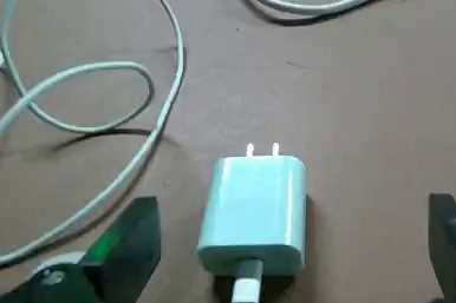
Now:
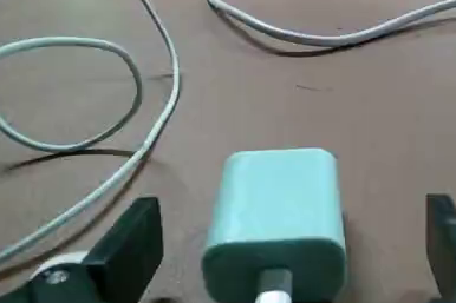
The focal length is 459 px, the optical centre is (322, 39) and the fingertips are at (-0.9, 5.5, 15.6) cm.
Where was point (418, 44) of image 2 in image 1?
[406, 9]
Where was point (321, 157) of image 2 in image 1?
[292, 167]
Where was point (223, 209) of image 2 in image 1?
[210, 213]
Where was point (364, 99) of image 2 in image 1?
[346, 79]
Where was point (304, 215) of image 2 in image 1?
[271, 223]
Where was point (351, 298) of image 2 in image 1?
[310, 276]
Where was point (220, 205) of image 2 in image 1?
[208, 209]
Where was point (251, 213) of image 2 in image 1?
[231, 220]
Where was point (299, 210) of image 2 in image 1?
[268, 219]
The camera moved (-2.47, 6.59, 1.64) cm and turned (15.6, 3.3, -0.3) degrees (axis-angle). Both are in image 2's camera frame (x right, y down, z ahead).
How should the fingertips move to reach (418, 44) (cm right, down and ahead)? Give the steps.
Same point in image 1: (406, 9)
Lens distortion: small
Without the rotation = (406, 9) rotated by (-15.6, -3.3, 0.3) degrees = (380, 136)
Disparity in y = 136 - 44 = 92 px
Pixels from centre = 136 - 39 = 97 px
Depth = (focal length * move down - pixels from centre * move ahead) / disparity = (459 * 6.59 - 97 * 1.64) / 92 = (3024.81 - 159.08) / 92 = 2865.73 / 92 = 31.1 cm
Right of the camera = (x - centre x) * depth / focal length = (418 - 322) * 31.1 / 459 = 6.5 cm
Down from the camera = (y - centre y) * depth / focal length = (44 - 39) * 31.1 / 459 = 0.3 cm
From the fingertips = (right, down, depth) - fingertips = (6.5, 0.3, 31.1) - (-0.9, 5.5, 15.6) = (7.4, -5.2, 15.5) cm
Would the fingertips close on that exact spot? no
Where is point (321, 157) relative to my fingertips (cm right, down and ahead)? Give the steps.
Same point in image 1: (292, 167)
Lens distortion: small
Without the rotation = (292, 167) rotated by (-15.6, -3.3, 0.3) degrees = (259, 318)
Disparity in y = 318 - 157 = 161 px
Pixels from centre = 318 - 39 = 279 px
Depth = (focal length * move down - pixels from centre * move ahead) / disparity = (459 * 6.59 - 279 * 1.64) / 161 = (3024.81 - 457.56) / 161 = 2567.25 / 161 = 15.9 cm
Right of the camera = (x - centre x) * depth / focal length = (321 - 322) * 15.9 / 459 = 0.0 cm
Down from the camera = (y - centre y) * depth / focal length = (157 - 39) * 15.9 / 459 = 4.1 cm
From the fingertips = (right, down, depth) - fingertips = (0.0, 4.1, 15.9) - (-0.9, 5.5, 15.6) = (0.9, -1.4, 0.3) cm
Would the fingertips close on that exact spot? maybe
